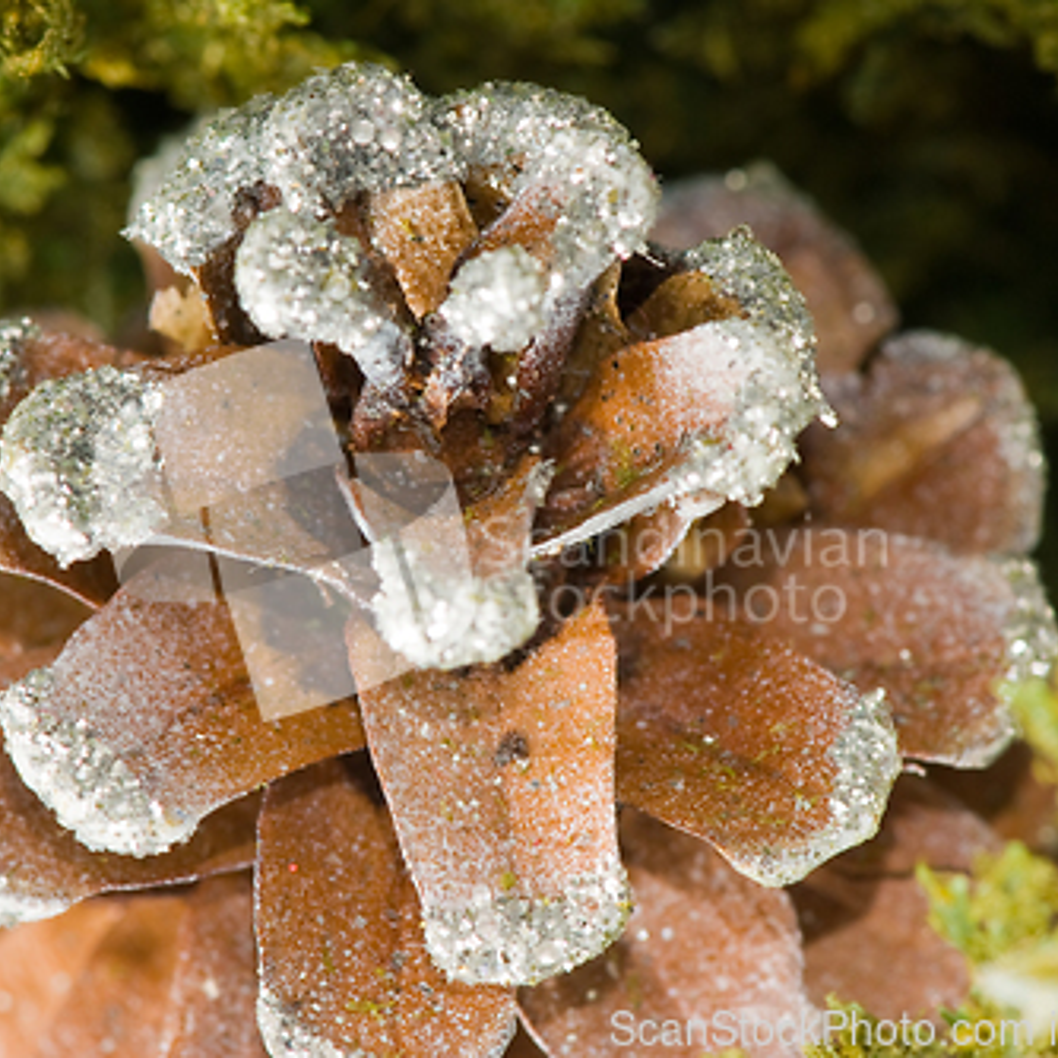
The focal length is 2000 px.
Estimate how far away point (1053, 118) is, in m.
0.150
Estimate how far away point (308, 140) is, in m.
0.099
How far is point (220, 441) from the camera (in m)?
0.101
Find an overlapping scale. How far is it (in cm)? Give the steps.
Location: (505, 803)
Edge pixels: (486, 666), (530, 980)
Apparent size = √((530 - 486)² + (980 - 666)²) = 317 px
Real size ≈ 1.6 cm
Distance = focal length × real size / apparent size = 2000 × 1.6 / 317 = 10.1 cm
